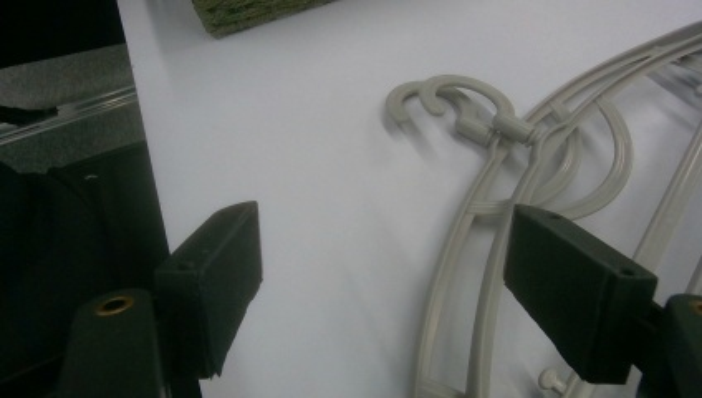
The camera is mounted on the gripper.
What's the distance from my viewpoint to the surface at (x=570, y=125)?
25.1cm
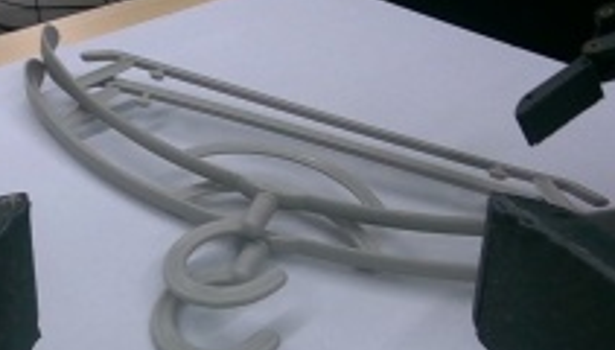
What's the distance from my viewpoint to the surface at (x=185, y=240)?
31.9cm
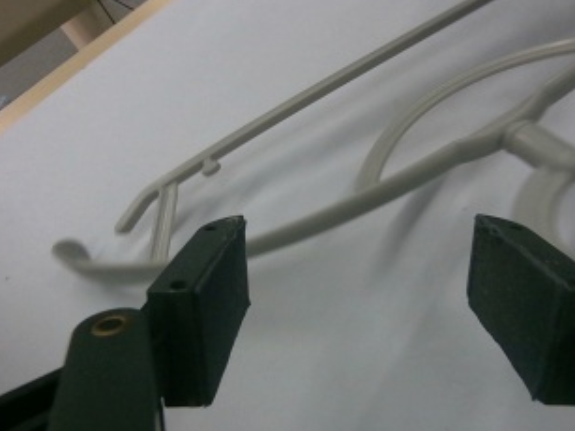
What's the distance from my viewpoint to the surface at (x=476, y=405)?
14.2cm
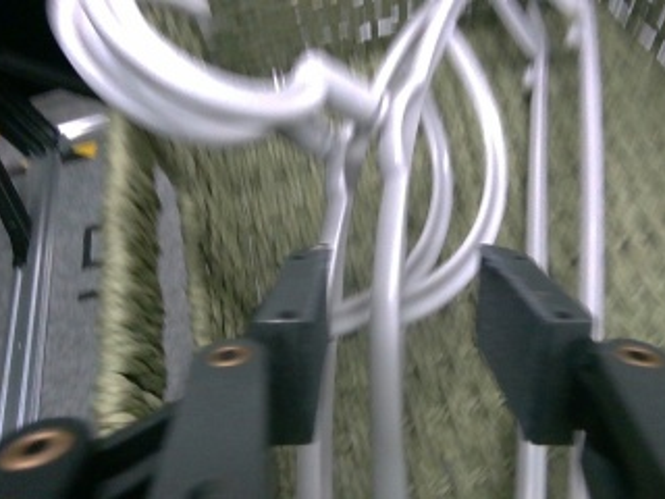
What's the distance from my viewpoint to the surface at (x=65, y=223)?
100.3cm
